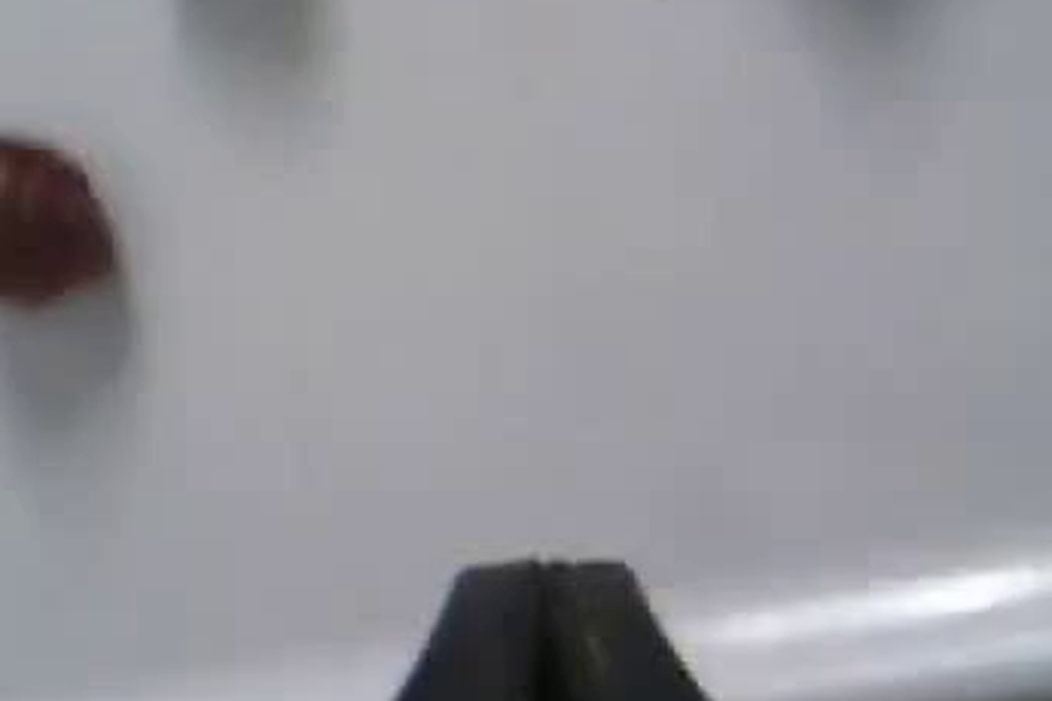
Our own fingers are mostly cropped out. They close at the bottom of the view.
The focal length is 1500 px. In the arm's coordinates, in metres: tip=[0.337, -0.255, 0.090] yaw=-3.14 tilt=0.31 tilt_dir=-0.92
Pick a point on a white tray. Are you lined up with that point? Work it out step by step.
White tray: at (754, 214)
Where the gripper would land: (670, 409)
Gap right in the picture ≈ 0.012 m
Gap up in the picture ≈ 0.029 m
Picture right, in the arm's axes = (cos(yaw), sin(yaw)) = (cos(-3.14), sin(-3.14)) = (-1.000, -0.002)
Picture up, in the arm's axes = (-sin(yaw), cos(yaw)) = (0.002, -1.000)
Move = gap right * picture right + gap up * picture up = 0.012 * (-1.000, -0.002) + 0.029 * (0.002, -1.000) = (-0.012, -0.029) m
Target = tip + move = (0.337, -0.255) + (-0.012, -0.029) = (0.325, -0.284) m
Distance to move = sqrt((-0.012)^2 + (-0.029)^2) = 0.031 m
Lined up (within 0.02 m)? 0.031 >= 0.02, so no
